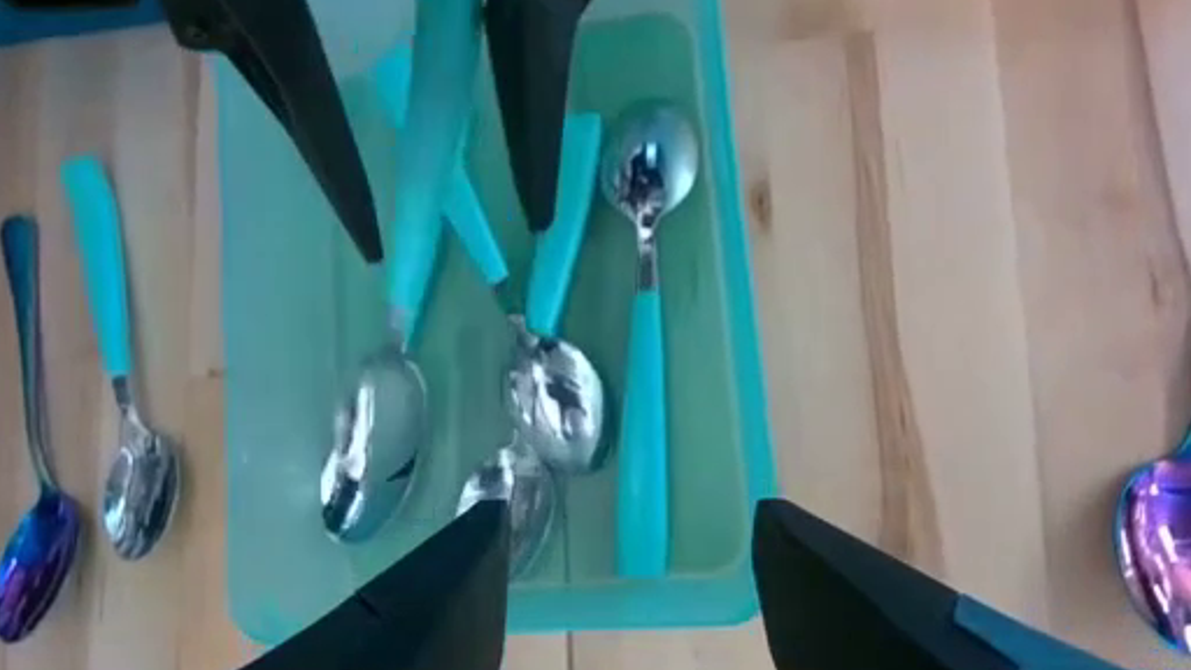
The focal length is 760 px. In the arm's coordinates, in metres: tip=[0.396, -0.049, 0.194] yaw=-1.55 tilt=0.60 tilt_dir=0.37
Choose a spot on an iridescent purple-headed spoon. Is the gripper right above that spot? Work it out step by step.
Iridescent purple-headed spoon: pixel (1182, 529)
Going straight down, the gripper lands at: (719, 559)
Offset right in the image ≈ 0.151 m
Offset up in the image ≈ 0.009 m
Image right, in the arm's axes = (cos(yaw), sin(yaw)) = (cos(-1.55), sin(-1.55)) = (0.021, -1.000)
Image up, in the arm's axes = (-sin(yaw), cos(yaw)) = (1.000, 0.021)
Move = offset right × image right + offset up × image up = 0.151 × (0.021, -1.000) + 0.009 × (1.000, 0.021) = (0.012, -0.151) m
Goal = tip + move = (0.396, -0.049) + (0.012, -0.151) = (0.408, -0.200) m
Distance to move = √(0.012² + (-0.151)²) = 0.151 m
Lined up (within 0.02 m)? 0.151 ≥ 0.02, so no
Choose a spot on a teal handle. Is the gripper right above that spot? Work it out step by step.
Teal handle: pixel (82, 173)
Going straight down, the gripper lands at: (719, 559)
Offset right in the image ≈ -0.295 m
Offset up in the image ≈ 0.183 m
Image right, in the arm's axes = (cos(yaw), sin(yaw)) = (cos(-1.55), sin(-1.55)) = (0.021, -1.000)
Image up, in the arm's axes = (-sin(yaw), cos(yaw)) = (1.000, 0.021)
Move = offset right × image right + offset up × image up = -0.295 × (0.021, -1.000) + 0.183 × (1.000, 0.021) = (0.177, 0.299) m
Goal = tip + move = (0.396, -0.049) + (0.177, 0.299) = (0.573, 0.250) m
Distance to move = √(0.177² + 0.299²) = 0.347 m
Lined up (within 0.02 m)? 0.347 ≥ 0.02, so no
